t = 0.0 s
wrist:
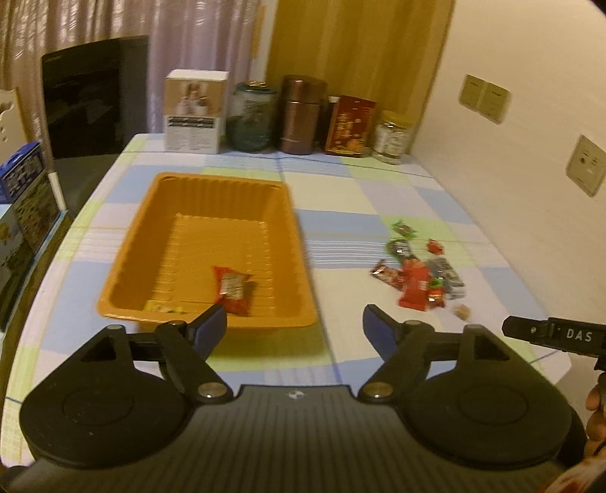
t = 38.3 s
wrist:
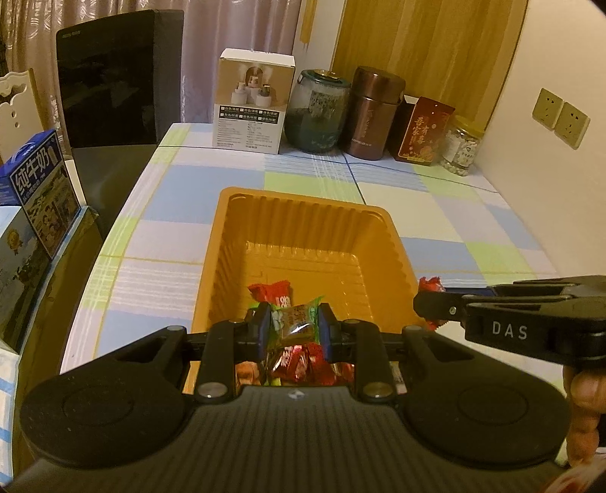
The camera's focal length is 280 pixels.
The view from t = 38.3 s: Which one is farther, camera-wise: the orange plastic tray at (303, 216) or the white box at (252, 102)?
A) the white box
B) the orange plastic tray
A
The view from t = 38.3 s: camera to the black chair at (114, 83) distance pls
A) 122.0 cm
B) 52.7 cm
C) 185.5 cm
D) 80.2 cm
B
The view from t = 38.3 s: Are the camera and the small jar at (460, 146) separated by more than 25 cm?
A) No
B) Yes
B
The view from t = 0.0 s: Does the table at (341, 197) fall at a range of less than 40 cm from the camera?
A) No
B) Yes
A
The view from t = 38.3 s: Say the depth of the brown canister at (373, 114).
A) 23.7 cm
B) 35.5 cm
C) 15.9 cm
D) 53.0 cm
D
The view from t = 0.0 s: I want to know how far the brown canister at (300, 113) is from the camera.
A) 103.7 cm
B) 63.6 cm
B
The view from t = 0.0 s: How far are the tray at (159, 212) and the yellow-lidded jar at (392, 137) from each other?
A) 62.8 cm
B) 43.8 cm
A
